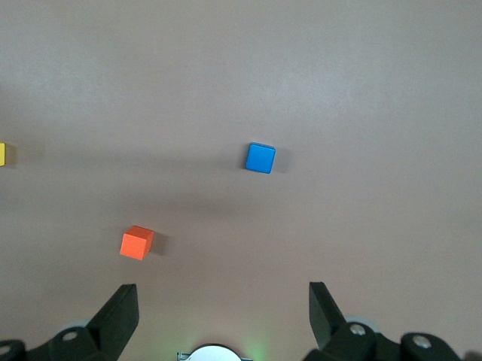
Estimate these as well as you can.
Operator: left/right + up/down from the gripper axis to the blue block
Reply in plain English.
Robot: Needs 48 mm to the right and 52 mm up to point at the blue block.
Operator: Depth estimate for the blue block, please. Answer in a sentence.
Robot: That's 560 mm.
